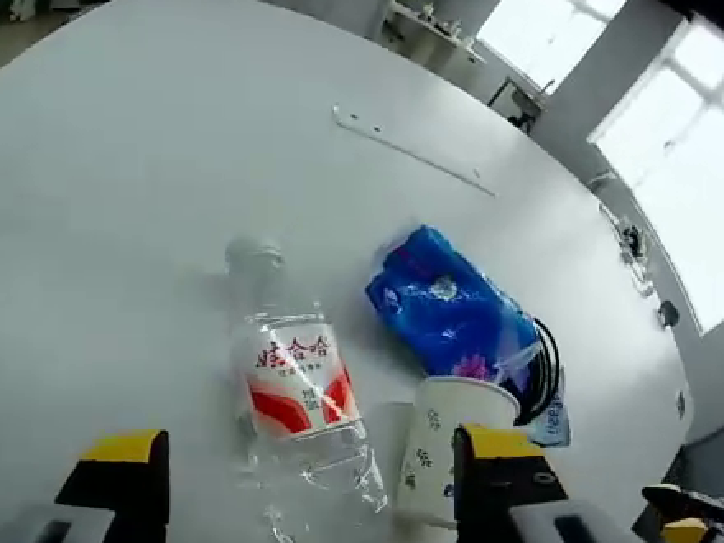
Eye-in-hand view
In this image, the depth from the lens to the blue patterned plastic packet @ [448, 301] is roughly 236 mm.
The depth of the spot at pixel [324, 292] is 245 mm.
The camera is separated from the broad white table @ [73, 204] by 174 mm.
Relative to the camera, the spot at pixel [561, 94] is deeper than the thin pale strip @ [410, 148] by 2019 mm.
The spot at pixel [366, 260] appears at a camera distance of 285 mm.
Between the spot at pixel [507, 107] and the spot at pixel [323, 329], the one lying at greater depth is the spot at pixel [507, 107].
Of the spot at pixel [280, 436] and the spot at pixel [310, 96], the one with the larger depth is the spot at pixel [310, 96].
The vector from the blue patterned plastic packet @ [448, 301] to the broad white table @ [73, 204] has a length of 272 mm.
